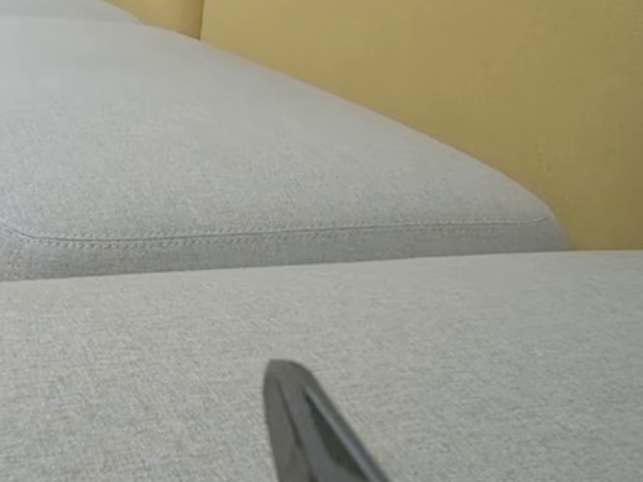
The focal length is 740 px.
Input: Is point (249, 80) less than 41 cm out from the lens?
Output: no
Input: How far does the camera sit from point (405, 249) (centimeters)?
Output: Looking through the camera, point (405, 249) is about 65.4 cm away.
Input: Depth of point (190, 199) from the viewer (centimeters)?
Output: The camera sees point (190, 199) at a depth of 57.8 cm.
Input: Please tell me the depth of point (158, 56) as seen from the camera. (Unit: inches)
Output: In camera coordinates, point (158, 56) has a depth of 42.2 in.
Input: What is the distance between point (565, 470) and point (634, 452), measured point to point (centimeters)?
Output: The estimated distance from point (634, 452) to point (565, 470) is 3.4 cm.
